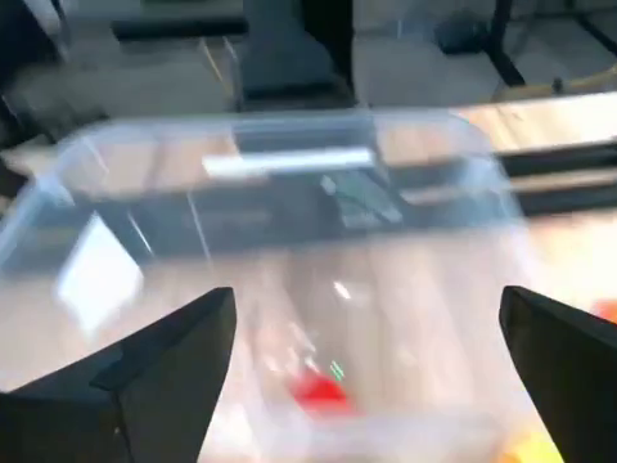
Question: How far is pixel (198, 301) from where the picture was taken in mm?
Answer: It's roughly 97 millimetres from the lens.

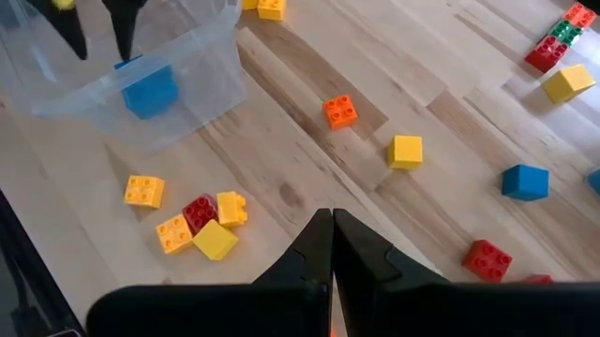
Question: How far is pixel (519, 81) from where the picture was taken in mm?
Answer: It's roughly 381 millimetres from the lens.

